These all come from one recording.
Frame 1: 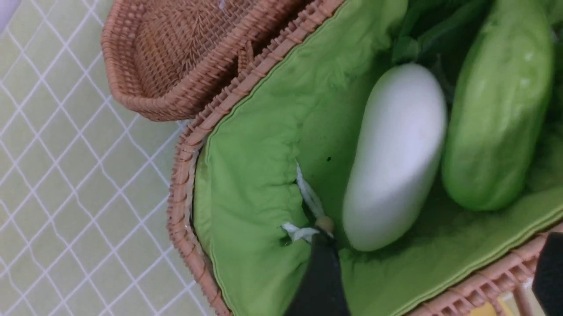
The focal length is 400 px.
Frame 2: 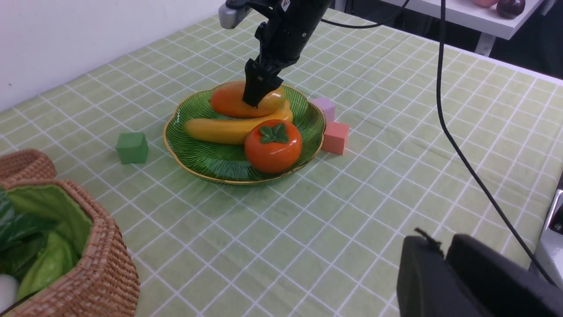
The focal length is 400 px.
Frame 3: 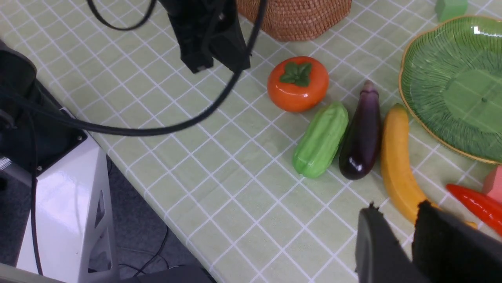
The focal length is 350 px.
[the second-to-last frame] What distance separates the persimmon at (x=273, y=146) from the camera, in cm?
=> Estimated at 58.7 cm.
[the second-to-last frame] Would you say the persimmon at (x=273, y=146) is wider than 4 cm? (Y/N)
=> Y
